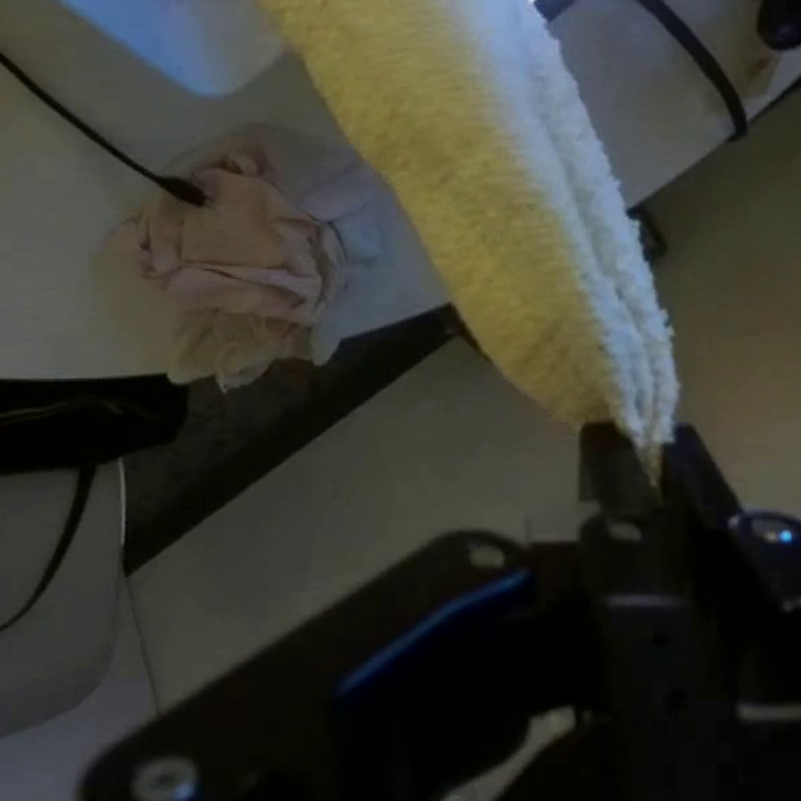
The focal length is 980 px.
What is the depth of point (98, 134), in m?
0.764
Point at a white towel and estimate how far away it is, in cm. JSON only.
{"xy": [461, 162], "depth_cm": 14.9}
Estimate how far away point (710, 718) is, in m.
0.086
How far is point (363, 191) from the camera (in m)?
0.878
